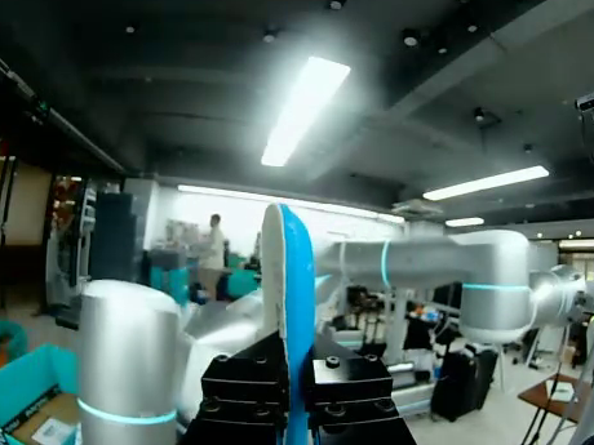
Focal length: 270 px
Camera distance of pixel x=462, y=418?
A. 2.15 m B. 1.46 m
B
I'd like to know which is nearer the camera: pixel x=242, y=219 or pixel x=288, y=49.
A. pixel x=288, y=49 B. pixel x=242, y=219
A
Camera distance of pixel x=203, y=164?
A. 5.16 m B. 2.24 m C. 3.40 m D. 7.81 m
A
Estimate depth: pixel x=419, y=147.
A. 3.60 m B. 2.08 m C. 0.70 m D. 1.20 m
A
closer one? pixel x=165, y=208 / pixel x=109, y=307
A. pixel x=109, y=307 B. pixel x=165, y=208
A
